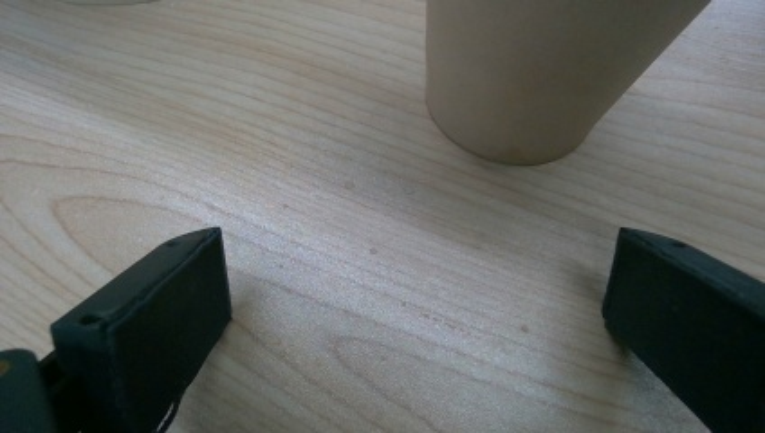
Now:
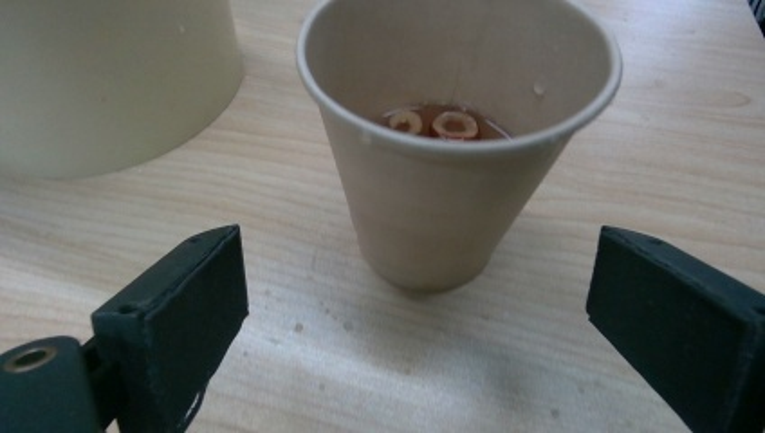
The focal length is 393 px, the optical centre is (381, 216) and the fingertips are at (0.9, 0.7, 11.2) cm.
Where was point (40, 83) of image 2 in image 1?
out of view
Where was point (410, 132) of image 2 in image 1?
out of view
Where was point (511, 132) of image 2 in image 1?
out of view
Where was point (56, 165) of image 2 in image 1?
out of view
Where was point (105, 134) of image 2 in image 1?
out of view
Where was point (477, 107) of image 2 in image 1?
out of view
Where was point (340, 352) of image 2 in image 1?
[397, 216]
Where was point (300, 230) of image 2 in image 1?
[358, 82]
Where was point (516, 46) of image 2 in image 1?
out of view
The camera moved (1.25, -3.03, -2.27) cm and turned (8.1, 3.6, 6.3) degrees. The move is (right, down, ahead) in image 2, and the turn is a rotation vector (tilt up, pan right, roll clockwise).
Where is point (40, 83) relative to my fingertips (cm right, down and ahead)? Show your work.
Same point in image 1: out of view, so can't triangulate
Depth ≈ 14.0 cm
Right of the camera = (x - centre x) * depth / focal length = (40 - 381) * 14.0 / 393 = -12.1 cm
Down from the camera = (y - centre y) * depth / focal length = (83 - 216) * 14.0 / 393 = -4.7 cm
Offset = (right, down, depth) - fingertips = (-12.1, -4.7, 14.0) - (0.9, 0.7, 11.2) = (-13.0, -5.4, 2.8) cm
Between the fingers? no
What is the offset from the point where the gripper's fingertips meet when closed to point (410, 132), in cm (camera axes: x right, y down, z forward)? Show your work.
Same point in image 1: out of view, so can't triangulate
Depth ≈ 14.2 cm
Right of the camera = (x - centre x) * depth / focal length = (410 - 381) * 14.2 / 393 = 1.0 cm
Down from the camera = (y - centre y) * depth / focal length = (132 - 216) * 14.2 / 393 = -3.0 cm
Offset = (right, down, depth) - fingertips = (1.0, -3.0, 14.2) - (0.9, 0.7, 11.2) = (0.1, -3.7, 3.0) cm
Between the fingers? no
